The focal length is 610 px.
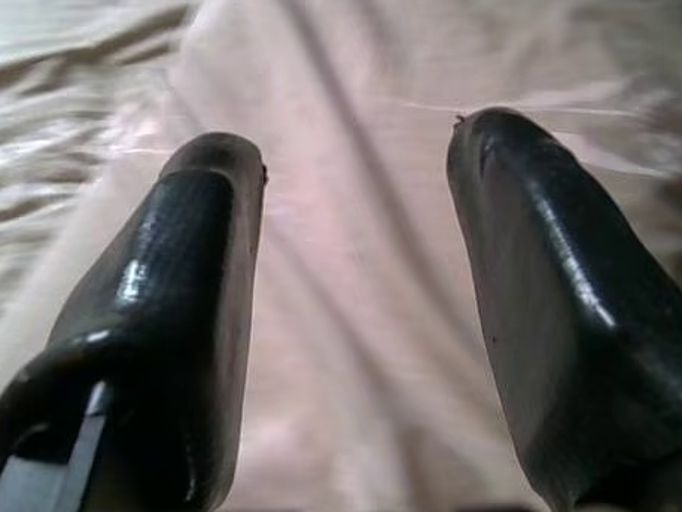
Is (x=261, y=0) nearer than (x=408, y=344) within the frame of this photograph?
No

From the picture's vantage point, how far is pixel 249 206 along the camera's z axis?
0.262 ft

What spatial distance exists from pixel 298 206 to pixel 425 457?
0.149 metres

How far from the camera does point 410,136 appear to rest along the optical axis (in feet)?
1.106

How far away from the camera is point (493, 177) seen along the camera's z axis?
0.079m

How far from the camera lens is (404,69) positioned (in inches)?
14.43

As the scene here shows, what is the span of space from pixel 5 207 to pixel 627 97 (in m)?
0.468

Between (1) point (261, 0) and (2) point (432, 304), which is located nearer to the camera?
(2) point (432, 304)

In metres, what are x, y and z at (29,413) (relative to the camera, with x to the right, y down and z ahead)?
(-0.034, 0.017, 0.067)

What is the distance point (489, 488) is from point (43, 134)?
19.34 inches

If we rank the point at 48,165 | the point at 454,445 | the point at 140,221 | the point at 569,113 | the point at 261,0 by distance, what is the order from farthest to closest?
the point at 48,165
the point at 261,0
the point at 569,113
the point at 454,445
the point at 140,221

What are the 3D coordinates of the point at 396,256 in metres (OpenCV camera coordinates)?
(0.026, 0.000, 0.281)

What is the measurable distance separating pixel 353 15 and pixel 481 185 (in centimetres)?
34.9

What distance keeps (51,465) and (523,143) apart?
6.7 cm

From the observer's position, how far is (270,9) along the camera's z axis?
41.3cm

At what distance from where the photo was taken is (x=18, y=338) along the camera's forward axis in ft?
1.003

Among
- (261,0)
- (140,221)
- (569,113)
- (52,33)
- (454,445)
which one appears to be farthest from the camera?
(52,33)

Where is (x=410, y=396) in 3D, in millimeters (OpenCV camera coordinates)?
(28, 56, 242)

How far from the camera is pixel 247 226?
0.078 meters

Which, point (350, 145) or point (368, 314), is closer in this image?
point (368, 314)

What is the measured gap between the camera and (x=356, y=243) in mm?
293

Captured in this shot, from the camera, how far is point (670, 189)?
29.2 centimetres

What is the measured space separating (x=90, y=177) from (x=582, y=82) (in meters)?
0.392
